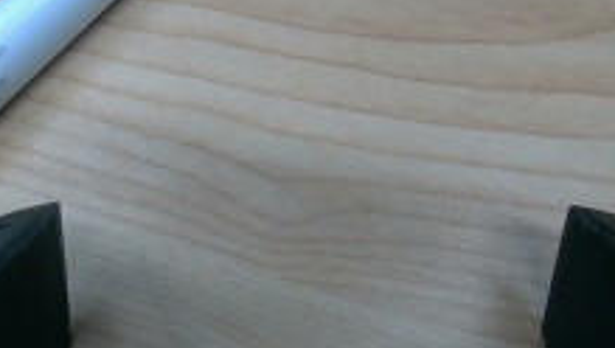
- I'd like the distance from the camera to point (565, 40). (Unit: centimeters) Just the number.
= 14.0
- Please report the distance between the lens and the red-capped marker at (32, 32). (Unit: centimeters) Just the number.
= 11.5
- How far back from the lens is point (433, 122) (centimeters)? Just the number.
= 12.6
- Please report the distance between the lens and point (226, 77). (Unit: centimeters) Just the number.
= 12.8
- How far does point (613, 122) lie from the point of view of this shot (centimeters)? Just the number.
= 12.9
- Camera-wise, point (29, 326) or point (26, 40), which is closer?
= point (29, 326)
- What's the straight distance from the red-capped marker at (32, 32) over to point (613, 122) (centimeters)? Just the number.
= 11.6
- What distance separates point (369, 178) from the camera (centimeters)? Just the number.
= 11.8
